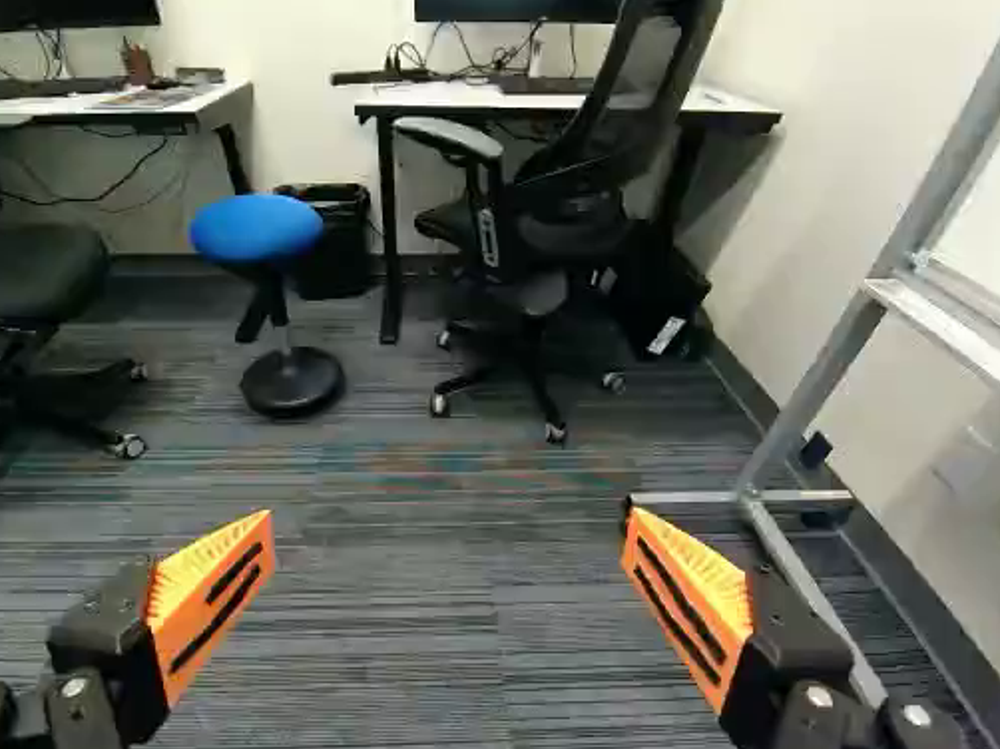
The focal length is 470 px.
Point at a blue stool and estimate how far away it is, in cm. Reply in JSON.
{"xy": [248, 234], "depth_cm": 110.7}
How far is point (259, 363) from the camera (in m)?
1.551
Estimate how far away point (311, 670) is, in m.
0.926
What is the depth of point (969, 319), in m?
0.630
